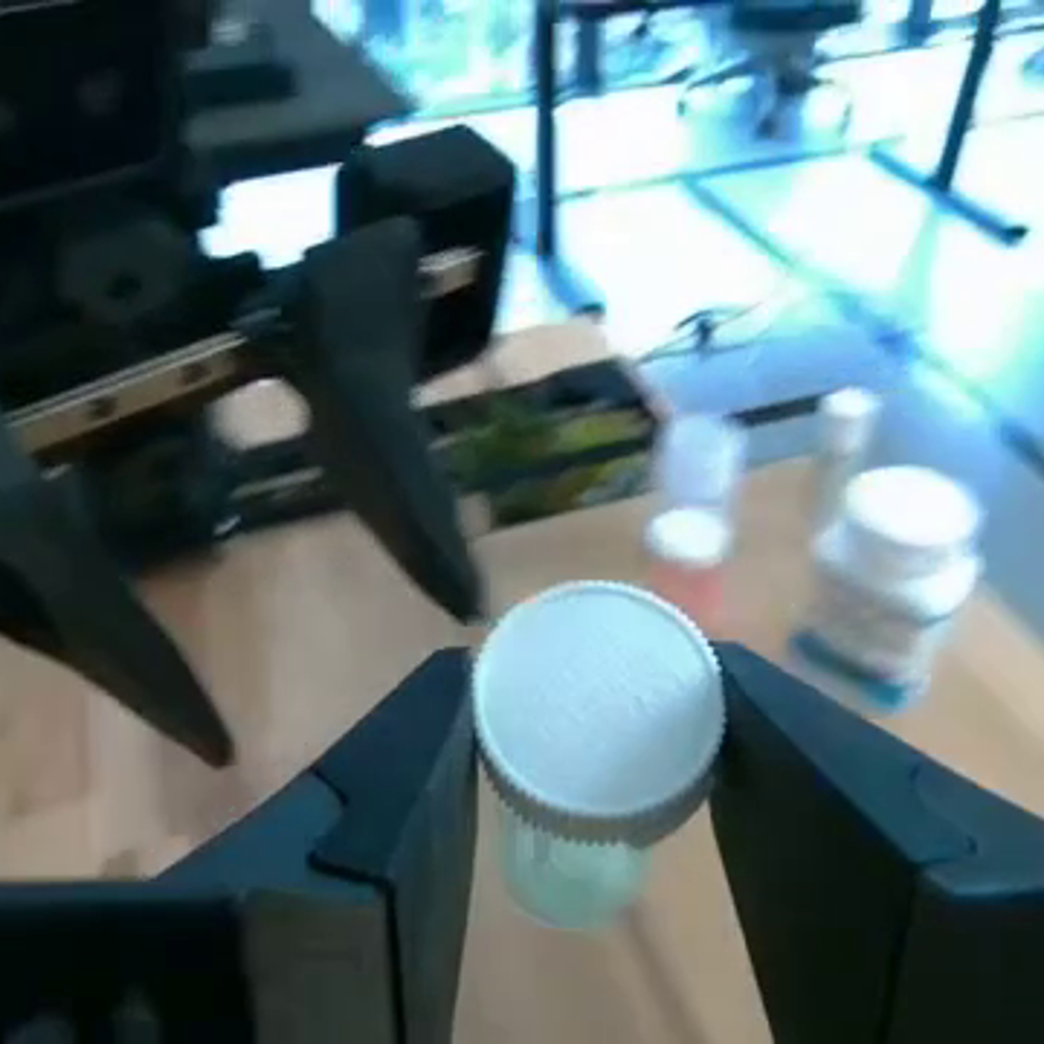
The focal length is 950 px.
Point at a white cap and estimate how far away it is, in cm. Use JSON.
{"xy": [595, 677], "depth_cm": 9.4}
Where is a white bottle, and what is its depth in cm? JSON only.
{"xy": [891, 552], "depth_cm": 30.3}
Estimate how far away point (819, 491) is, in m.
0.412
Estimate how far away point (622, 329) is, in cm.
245.4
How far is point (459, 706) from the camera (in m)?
0.089
